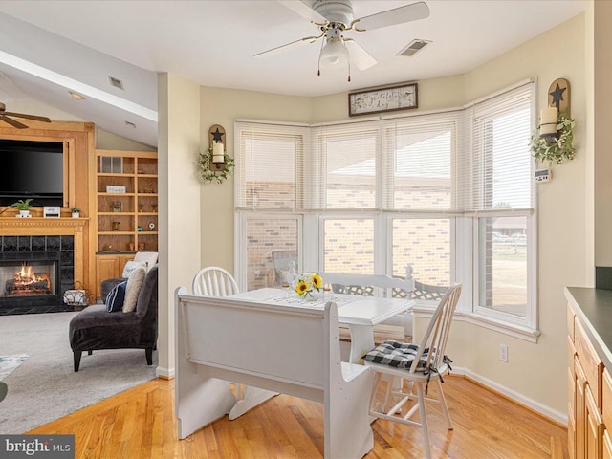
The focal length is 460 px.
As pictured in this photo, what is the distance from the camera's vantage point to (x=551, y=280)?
2959 millimetres

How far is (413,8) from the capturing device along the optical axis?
6.86 feet

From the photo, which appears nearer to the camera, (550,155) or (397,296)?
(550,155)

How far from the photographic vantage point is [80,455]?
97.7 inches

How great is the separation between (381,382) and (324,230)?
1478 millimetres

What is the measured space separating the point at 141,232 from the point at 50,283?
1.55m

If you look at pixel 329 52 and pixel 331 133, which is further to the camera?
pixel 331 133

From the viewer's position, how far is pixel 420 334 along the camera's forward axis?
13.0ft

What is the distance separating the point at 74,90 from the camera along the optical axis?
5.47 metres

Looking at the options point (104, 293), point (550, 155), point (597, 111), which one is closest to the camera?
point (597, 111)

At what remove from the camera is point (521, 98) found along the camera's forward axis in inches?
125

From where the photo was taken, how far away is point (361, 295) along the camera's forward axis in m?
4.27

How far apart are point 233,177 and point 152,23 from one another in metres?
1.59

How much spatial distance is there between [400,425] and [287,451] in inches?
30.2

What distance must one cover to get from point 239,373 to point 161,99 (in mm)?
2452

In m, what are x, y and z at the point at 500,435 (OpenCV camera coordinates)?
(1.16, 1.23, 2.71)

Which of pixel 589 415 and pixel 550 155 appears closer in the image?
pixel 589 415

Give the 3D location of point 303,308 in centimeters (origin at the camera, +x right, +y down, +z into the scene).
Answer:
(-1, 39, 224)

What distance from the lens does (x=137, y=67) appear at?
3.87 m

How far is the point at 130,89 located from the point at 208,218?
1648 mm

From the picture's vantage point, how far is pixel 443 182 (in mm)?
3898

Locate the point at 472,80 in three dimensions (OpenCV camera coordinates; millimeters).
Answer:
(1355, -1208, 3695)

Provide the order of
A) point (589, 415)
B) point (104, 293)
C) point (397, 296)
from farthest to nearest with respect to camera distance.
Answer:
point (104, 293) > point (397, 296) > point (589, 415)
